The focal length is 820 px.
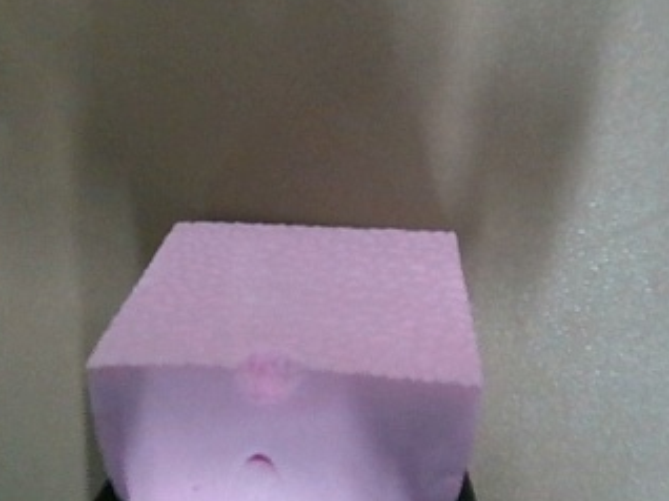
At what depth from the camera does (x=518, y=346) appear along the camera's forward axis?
0.178m

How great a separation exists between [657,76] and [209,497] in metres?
0.111

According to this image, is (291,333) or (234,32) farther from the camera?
(234,32)

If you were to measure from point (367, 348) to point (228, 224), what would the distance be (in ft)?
0.191

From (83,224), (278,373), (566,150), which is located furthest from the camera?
(83,224)

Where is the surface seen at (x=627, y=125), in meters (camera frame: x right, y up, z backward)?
(0.057, 0.024, -0.157)

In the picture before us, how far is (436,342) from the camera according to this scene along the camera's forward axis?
128 millimetres

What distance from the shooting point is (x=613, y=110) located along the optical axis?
6.17 inches

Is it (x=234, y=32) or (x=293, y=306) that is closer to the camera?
(x=293, y=306)

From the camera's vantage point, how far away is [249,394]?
0.397 feet

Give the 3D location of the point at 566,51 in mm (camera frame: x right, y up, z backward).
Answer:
(45, 38, -154)

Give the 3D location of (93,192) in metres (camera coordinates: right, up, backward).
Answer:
(-0.053, 0.013, -0.180)

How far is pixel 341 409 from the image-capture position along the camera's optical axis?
0.121m

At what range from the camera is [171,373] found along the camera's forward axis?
121 millimetres

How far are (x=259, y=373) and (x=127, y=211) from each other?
0.244ft

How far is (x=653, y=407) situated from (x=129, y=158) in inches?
4.97

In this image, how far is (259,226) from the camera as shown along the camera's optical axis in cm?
17.1

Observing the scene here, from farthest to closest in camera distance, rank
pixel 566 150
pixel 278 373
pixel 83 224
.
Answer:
pixel 83 224, pixel 566 150, pixel 278 373

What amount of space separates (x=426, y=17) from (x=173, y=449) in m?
0.091

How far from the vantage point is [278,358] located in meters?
0.121

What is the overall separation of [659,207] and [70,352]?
0.136 metres

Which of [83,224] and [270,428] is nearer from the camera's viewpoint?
[270,428]

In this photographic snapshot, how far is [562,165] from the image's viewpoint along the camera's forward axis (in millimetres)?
162
